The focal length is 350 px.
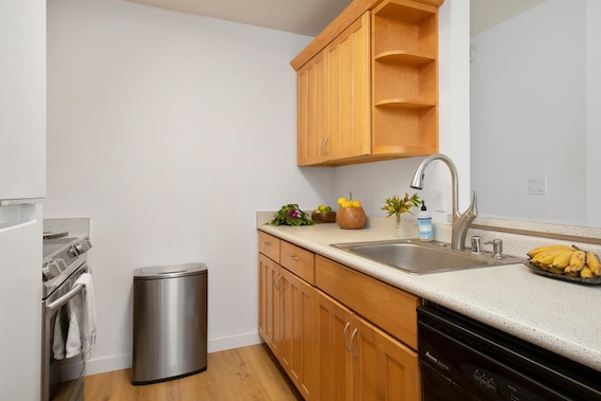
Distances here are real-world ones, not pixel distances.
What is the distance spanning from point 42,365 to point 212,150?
1.70 metres

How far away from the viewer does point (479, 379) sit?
29.0 inches

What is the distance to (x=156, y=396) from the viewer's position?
2.02 metres

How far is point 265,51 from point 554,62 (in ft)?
6.70

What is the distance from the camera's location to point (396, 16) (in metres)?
1.78

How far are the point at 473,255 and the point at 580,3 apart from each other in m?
1.92

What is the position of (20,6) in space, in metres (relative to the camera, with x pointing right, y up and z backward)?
(-0.71, 0.49, -0.90)

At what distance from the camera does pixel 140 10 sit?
2.41 meters

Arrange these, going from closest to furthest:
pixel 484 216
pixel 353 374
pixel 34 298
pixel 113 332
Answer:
pixel 34 298 < pixel 353 374 < pixel 484 216 < pixel 113 332

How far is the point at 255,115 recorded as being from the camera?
2701mm

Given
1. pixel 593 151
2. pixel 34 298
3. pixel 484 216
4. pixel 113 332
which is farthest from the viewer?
pixel 113 332

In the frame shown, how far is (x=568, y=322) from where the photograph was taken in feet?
2.14

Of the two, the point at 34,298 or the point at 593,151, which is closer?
the point at 34,298

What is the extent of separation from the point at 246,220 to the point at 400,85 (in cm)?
149

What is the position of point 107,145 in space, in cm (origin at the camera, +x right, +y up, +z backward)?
(-128, 37, -235)

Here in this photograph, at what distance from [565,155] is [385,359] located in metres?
1.92

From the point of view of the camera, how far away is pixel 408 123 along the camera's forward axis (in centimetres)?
187

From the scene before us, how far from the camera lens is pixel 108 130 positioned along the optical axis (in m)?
2.35

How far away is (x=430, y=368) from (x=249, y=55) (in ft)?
8.14

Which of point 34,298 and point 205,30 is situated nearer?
point 34,298

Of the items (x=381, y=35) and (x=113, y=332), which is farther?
(x=113, y=332)

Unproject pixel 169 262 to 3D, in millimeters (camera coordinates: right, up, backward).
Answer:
(-917, -438, -2478)

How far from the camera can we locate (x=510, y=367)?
2.21 feet
